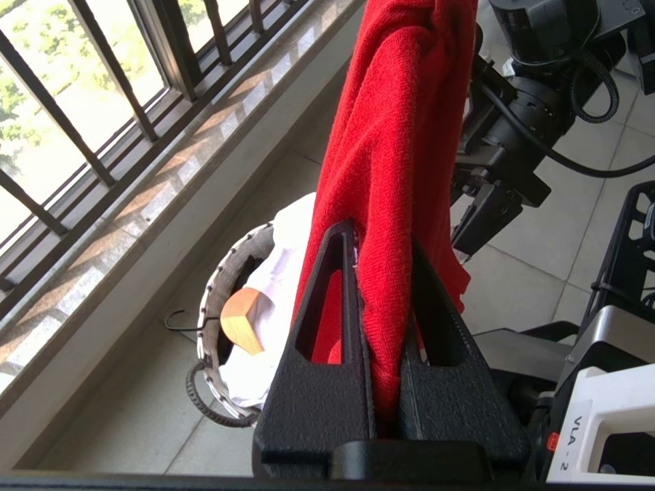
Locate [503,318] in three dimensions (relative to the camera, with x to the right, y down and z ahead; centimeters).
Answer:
(43.5, 18.2, 108.8)

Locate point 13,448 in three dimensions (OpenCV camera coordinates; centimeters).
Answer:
(-62.7, 40.5, 87.1)

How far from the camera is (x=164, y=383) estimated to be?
1044 mm

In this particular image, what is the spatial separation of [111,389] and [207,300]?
0.471 meters

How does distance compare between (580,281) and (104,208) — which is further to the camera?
(580,281)

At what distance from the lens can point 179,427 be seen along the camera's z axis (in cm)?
99.9

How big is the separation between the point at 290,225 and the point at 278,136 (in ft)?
1.721

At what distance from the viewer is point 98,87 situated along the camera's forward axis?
841 millimetres

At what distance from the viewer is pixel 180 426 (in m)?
1.001

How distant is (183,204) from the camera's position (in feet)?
3.181

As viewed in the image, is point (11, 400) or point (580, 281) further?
point (580, 281)

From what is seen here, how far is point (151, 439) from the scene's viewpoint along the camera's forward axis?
988 millimetres

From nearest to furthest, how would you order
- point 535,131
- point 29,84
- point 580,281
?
point 535,131 → point 29,84 → point 580,281

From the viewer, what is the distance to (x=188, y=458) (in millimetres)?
970

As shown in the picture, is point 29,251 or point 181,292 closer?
point 29,251

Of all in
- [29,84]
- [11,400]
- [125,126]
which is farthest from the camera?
[125,126]

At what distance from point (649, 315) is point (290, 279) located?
52.8cm

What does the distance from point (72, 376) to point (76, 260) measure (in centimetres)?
26.0

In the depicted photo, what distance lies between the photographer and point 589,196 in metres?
1.237

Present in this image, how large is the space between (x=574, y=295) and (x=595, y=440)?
73.2 cm

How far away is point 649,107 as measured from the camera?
4.519ft

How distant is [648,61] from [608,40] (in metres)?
0.032

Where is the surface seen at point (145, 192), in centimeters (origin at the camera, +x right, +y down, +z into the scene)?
(-38.8, -11.2, 94.5)
